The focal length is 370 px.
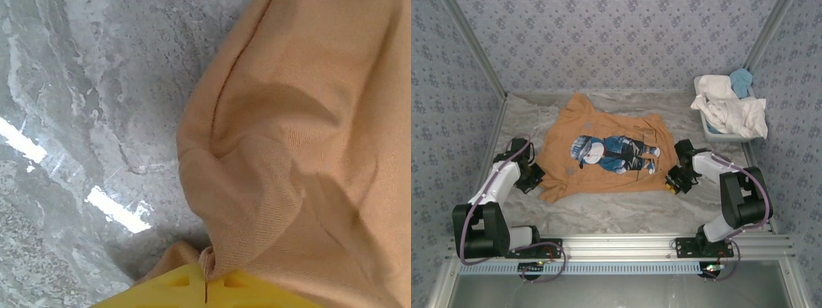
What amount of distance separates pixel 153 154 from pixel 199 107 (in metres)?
0.025

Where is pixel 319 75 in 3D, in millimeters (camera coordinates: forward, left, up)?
(124, -38, 27)

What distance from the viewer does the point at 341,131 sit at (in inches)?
5.22

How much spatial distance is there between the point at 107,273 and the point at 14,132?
0.066m

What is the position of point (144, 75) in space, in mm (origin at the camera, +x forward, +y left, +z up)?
(122, 20, 26)

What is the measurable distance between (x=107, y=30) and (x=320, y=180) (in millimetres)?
91

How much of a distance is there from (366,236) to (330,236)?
1.8 centimetres

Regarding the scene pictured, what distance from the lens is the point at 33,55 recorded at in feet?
0.377

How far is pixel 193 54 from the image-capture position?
12.1 centimetres

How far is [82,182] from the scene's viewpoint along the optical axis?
13.2 cm

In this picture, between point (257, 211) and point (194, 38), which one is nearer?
point (257, 211)

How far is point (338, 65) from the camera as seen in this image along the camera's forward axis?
125mm

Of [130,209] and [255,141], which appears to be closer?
[255,141]

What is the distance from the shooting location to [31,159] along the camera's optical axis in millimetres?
127

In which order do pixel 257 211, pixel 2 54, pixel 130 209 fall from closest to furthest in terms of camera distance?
1. pixel 257 211
2. pixel 2 54
3. pixel 130 209

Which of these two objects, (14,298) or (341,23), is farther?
(14,298)

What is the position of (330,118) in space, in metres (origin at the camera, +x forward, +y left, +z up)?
(0.128, -0.043, 0.012)

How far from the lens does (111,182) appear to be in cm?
13.4

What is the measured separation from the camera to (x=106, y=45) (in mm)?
117

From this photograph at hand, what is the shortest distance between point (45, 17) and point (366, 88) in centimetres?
11.1

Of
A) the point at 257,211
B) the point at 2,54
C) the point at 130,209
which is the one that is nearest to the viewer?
the point at 257,211

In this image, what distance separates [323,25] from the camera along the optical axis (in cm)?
12.0

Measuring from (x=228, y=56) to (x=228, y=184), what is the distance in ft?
0.143
